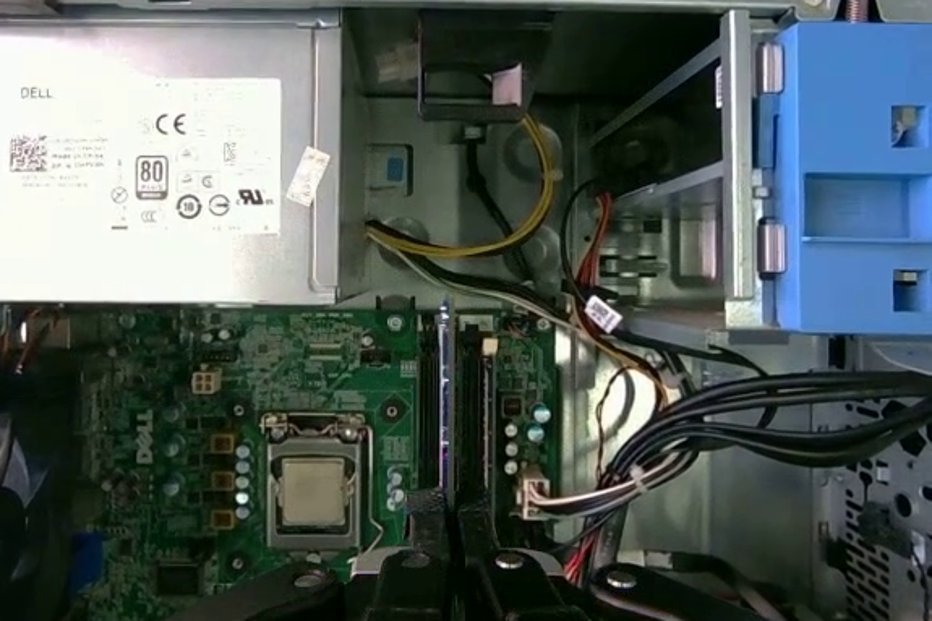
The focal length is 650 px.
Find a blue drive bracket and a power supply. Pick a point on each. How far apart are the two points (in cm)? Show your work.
Blue drive bracket: pixel (851, 179), depth: about 16.7 cm
Power supply: pixel (107, 161), depth: about 17.5 cm
Offset across the image: about 19.9 cm
Depth offset = 17.5 - 16.7 = 0.8 cm
Total distance = sqrt(offset across the image^2 + depth offset^2) = sqrt(19.9^2 + 0.8^2) = 19.9 cm
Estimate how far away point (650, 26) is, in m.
0.187
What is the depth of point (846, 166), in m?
0.163
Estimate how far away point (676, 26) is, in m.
0.186
